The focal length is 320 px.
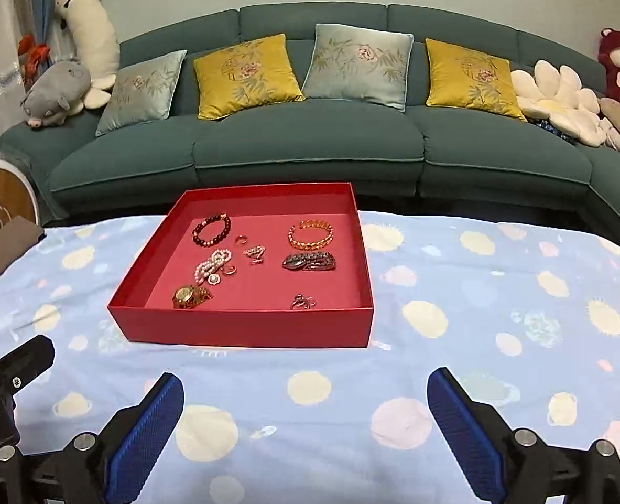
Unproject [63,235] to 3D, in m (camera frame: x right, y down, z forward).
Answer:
(-0.444, -0.040, 0.460)

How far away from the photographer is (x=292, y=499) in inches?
6.50

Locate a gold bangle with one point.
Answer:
(311, 234)

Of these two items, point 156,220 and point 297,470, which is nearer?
point 297,470

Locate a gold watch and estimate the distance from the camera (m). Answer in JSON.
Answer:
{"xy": [191, 296], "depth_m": 0.305}

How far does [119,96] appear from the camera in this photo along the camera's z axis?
3.858ft

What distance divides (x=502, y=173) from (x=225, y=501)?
1036 millimetres

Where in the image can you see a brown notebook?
[0, 250]

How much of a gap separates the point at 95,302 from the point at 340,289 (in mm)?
294

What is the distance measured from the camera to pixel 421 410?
21.5 centimetres

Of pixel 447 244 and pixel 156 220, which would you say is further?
pixel 156 220

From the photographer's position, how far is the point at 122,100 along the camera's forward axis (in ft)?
3.833

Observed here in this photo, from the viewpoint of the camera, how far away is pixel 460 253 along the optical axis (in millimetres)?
372

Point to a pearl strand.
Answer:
(212,264)

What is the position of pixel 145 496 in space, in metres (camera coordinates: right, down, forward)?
(-0.118, 0.172, 0.158)

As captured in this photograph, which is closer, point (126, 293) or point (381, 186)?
point (126, 293)

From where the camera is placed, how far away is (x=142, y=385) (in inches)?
9.40

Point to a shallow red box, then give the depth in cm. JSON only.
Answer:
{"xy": [245, 327], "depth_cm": 25.5}

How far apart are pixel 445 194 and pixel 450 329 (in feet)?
2.629

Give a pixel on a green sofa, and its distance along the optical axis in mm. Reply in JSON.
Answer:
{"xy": [303, 150], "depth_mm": 894}

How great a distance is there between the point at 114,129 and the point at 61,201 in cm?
40.5

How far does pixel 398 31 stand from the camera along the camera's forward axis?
3.963 feet

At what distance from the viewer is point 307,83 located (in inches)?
47.52
